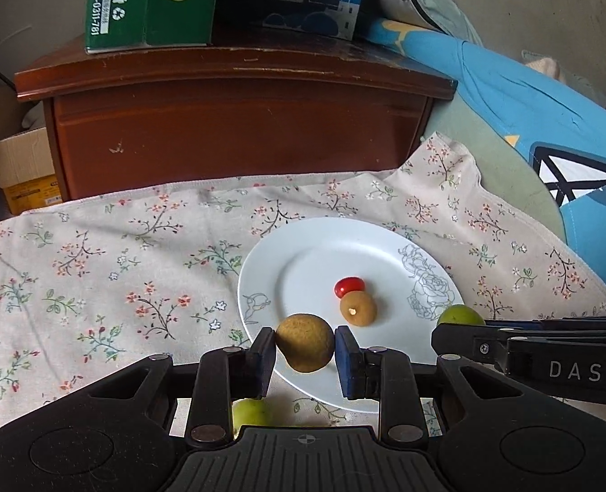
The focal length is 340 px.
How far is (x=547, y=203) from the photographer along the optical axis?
0.284 meters

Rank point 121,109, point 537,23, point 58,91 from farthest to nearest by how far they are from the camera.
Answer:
point 537,23
point 121,109
point 58,91

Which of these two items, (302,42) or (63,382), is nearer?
(63,382)

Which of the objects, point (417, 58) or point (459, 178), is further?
point (417, 58)

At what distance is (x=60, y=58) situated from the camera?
0.209m

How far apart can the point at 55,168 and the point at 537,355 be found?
0.398 metres

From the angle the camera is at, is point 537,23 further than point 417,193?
Yes

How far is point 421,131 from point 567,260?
0.259 m

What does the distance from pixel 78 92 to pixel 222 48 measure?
137 millimetres

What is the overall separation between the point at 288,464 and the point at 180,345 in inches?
7.87

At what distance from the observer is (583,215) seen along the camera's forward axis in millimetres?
245

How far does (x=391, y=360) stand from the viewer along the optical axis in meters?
0.100

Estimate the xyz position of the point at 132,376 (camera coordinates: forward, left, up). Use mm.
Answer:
(81, 48, -37)

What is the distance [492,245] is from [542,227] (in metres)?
0.083

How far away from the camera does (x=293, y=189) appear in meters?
0.396

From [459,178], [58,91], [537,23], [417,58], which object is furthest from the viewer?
[537,23]

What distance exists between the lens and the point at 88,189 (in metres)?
0.300

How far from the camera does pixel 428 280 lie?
0.310m

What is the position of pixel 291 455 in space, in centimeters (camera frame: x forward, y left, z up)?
(5.1, 0.2, -3.7)

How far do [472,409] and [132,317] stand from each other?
0.797ft

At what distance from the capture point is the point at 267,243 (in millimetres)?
302

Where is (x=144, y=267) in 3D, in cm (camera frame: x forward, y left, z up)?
(27.2, 13.9, -1.8)

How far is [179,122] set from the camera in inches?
11.68
